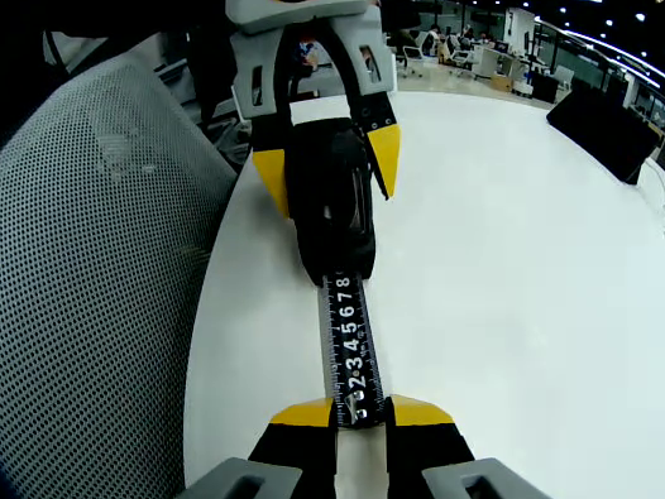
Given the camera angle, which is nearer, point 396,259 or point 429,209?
point 396,259

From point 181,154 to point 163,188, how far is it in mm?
46

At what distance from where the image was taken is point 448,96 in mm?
443

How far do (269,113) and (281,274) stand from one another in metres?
0.107

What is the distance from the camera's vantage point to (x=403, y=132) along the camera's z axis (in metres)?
0.320

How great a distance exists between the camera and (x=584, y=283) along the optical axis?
0.457 feet

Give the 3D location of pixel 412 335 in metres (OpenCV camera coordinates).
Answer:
(0.045, 0.048, 0.140)

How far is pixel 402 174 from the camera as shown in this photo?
248 millimetres

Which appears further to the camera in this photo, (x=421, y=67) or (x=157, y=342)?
(x=421, y=67)

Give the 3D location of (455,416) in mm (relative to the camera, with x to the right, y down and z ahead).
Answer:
(61, 83, 105)

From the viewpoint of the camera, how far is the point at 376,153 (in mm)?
156

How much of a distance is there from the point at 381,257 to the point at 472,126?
29.5 centimetres

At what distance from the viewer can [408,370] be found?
0.127 metres

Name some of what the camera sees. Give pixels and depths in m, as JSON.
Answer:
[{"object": "blade", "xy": [353, 344], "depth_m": 0.131}]

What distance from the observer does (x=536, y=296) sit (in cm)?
14.2

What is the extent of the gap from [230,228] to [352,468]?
0.202 metres

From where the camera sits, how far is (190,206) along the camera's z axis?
220 mm

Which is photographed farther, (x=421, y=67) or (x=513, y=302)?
(x=421, y=67)
